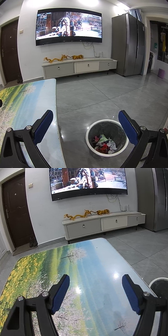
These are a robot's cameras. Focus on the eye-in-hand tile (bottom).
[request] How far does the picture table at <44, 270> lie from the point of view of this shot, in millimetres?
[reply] 373 millimetres
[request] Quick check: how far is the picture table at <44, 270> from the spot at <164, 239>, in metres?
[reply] 1.962 metres
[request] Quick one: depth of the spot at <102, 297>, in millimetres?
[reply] 226 millimetres
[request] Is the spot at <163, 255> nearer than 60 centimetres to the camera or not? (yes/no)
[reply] No
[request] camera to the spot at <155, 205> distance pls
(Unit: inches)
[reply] 51.3 inches
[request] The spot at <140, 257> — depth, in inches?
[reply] 39.5 inches
